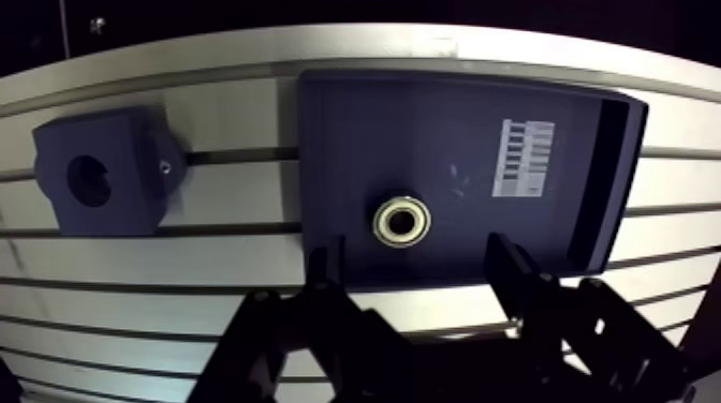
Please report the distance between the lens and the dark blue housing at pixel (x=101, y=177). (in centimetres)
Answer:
~23.2cm
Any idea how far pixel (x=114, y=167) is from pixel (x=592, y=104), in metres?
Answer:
~0.293m
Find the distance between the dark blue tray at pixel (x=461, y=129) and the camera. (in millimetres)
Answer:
~228mm
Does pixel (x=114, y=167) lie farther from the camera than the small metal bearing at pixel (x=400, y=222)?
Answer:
no
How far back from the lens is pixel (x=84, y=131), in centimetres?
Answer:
~20.1cm
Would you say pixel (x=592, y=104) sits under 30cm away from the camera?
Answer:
yes
